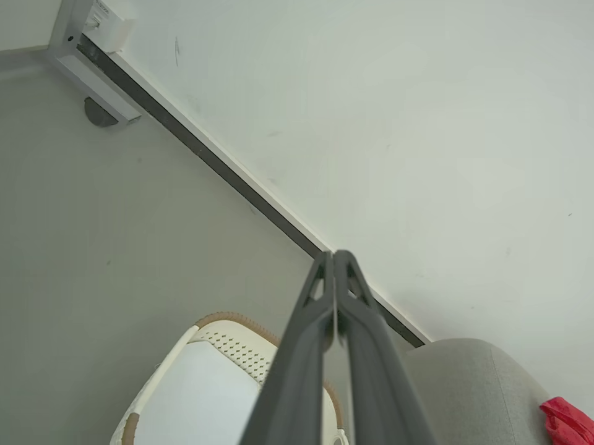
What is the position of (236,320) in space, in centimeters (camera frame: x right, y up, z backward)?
(-8.8, -14.6, -45.1)

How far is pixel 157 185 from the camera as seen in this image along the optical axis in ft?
2.24

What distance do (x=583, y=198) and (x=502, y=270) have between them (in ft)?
0.84

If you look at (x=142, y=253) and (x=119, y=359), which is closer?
(x=119, y=359)

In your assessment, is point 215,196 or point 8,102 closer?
point 8,102

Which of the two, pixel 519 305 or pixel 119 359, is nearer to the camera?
pixel 119 359

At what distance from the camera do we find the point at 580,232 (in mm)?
644

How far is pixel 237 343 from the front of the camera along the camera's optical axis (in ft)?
1.59

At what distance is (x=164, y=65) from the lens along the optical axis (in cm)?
71.2

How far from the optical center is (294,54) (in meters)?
0.63

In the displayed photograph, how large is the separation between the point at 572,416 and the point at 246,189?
2.756 ft

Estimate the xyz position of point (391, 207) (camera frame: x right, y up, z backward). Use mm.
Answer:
(241, 39, -747)

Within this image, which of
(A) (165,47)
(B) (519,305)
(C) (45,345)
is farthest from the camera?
(B) (519,305)

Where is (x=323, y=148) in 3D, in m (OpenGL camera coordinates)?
(0.065, 0.174, -0.715)

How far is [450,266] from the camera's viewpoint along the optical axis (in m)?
0.79

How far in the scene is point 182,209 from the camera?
69.1cm

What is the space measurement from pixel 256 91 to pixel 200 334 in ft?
1.69

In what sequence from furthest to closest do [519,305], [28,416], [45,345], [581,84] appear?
[519,305]
[581,84]
[45,345]
[28,416]

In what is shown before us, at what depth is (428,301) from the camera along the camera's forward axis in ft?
2.89

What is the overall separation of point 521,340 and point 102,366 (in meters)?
1.09

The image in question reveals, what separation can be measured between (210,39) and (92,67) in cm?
27.7

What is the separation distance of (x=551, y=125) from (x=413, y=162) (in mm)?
279

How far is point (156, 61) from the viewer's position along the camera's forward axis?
28.05 inches
